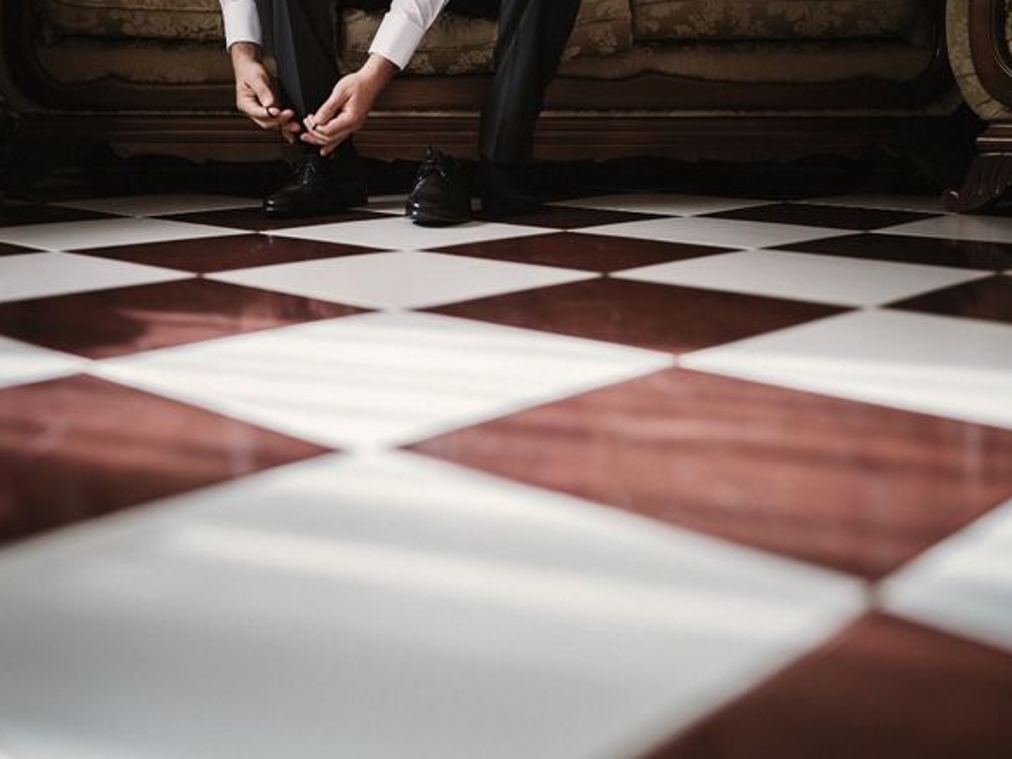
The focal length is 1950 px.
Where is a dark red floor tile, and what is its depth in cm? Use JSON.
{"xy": [143, 317], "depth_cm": 258.1}
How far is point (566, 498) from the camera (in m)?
2.019
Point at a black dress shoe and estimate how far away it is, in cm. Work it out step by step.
Position in the image: (319, 188)
Edge pixels: (263, 204), (359, 176)
Apparent size = sqrt((359 - 263)^2 + (204 - 176)^2) = 100 px
True size ≈ 18.1 cm
Depth = focal length * true size / apparent size = 1950 * 18.1 / 100 = 352.9 cm
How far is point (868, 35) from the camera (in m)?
3.861
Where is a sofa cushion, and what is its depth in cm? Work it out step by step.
Position in the image: (481, 35)
Edge pixels: (342, 53), (627, 14)
Apparent size = sqrt((627 - 342)^2 + (53 - 14)^2) = 288 px
True size ≈ 55.4 cm
Depth = focal length * true size / apparent size = 1950 * 55.4 / 288 = 375.1 cm
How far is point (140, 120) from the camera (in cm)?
383.9
